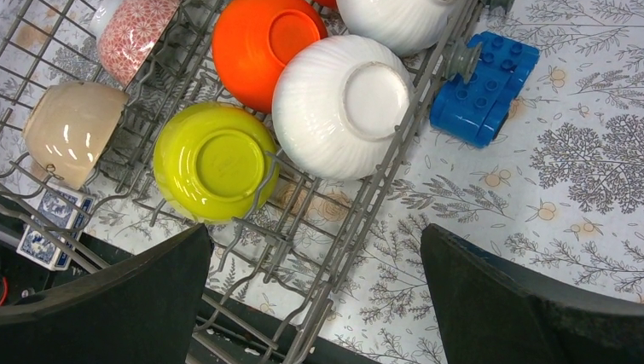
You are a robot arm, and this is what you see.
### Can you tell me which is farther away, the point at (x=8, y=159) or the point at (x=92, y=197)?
The point at (x=8, y=159)

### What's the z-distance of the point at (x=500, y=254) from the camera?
Roughly 298 millimeters

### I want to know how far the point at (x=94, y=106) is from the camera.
Roughly 347 millimeters

